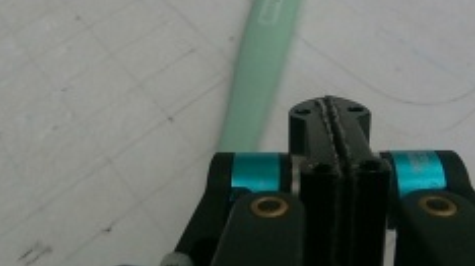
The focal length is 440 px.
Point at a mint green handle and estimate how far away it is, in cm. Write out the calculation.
Pixel: (268, 29)
Edges: (240, 46), (285, 58)
Span in the image = sqrt((285 - 240)^2 + (58 - 46)^2) = 47 px
Actual span ≈ 1.7 cm
Depth = focal length * actual span / span in the image = 440 * 1.7 / 47 = 15.9 cm
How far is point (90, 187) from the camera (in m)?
0.137
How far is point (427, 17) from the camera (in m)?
0.170
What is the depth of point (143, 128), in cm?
14.7
